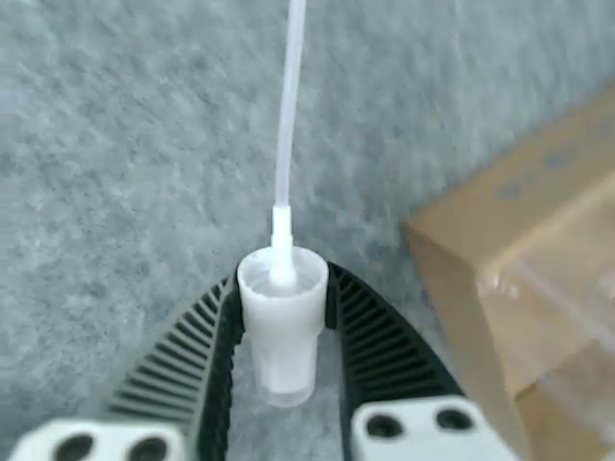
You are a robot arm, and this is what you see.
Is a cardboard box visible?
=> Yes.
